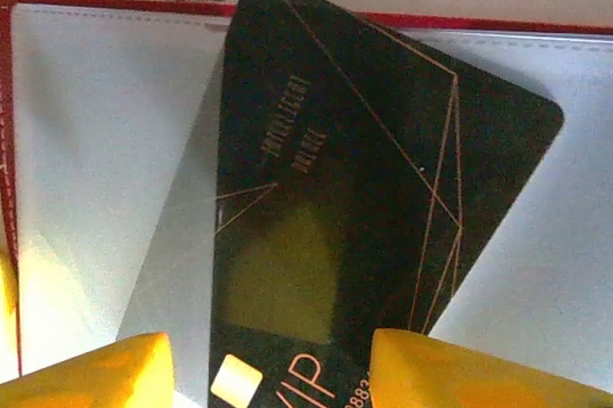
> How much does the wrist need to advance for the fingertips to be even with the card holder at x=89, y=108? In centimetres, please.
3.3 centimetres
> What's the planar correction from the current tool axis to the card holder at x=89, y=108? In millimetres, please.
38 millimetres left and 36 millimetres up
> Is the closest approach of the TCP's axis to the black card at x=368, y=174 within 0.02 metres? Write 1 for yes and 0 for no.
0
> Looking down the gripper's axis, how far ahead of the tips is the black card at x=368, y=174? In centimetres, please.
0.8 centimetres
